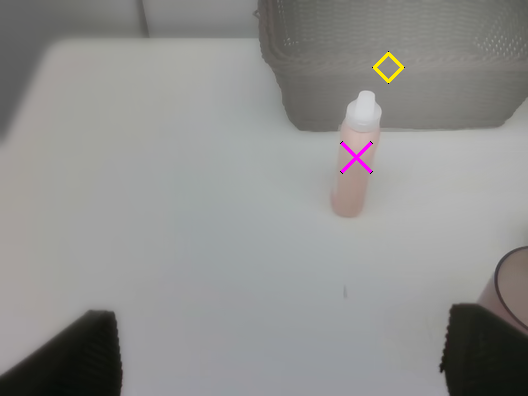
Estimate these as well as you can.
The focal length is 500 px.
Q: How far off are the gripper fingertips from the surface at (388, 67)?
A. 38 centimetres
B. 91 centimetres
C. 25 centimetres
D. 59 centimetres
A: A.
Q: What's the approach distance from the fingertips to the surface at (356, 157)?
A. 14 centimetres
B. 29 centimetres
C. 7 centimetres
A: B.
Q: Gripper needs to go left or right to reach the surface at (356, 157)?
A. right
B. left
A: A.
